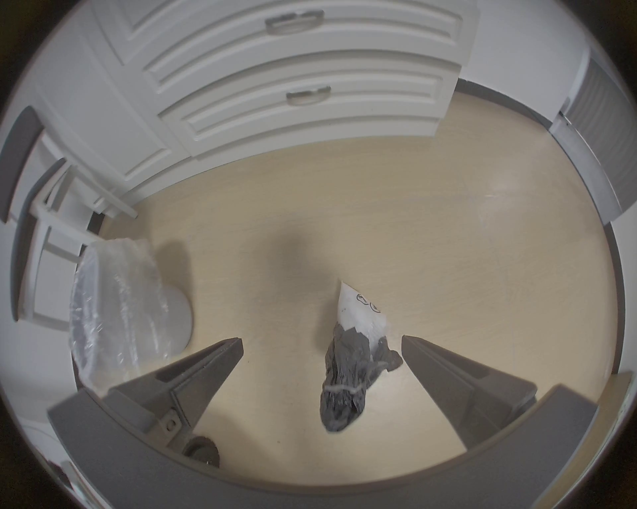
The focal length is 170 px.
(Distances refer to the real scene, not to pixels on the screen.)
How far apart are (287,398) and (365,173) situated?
0.544 metres

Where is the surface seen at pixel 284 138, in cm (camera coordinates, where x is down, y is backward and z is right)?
(-34.9, -45.2, -10.1)

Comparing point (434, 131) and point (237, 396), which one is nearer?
point (237, 396)

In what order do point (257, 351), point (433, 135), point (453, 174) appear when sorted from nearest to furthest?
point (257, 351), point (453, 174), point (433, 135)

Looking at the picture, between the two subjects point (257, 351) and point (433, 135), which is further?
point (433, 135)

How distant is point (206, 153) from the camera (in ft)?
1.467

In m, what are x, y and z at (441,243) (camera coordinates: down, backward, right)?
(-0.025, -0.333, 0.274)

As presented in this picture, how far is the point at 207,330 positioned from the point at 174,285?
175 millimetres

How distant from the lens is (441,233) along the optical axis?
0.340m

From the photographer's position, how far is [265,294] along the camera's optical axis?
1.127ft

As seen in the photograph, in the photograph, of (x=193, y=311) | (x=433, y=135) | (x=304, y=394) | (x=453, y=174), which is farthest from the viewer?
(x=433, y=135)

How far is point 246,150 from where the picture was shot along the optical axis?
1.557 ft

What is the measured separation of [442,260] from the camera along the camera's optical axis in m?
0.321

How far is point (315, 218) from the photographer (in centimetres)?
38.9

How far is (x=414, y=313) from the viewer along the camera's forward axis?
295 millimetres

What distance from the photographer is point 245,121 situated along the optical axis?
369 millimetres

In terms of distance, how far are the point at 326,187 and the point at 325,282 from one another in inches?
9.31

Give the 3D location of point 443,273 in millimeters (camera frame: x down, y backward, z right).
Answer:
(40, -311, 261)

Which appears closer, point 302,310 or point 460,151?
point 302,310

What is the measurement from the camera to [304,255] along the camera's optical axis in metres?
0.361

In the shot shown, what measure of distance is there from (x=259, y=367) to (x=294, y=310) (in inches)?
5.49

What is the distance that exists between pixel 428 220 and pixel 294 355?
409mm

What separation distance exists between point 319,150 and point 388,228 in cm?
31.3
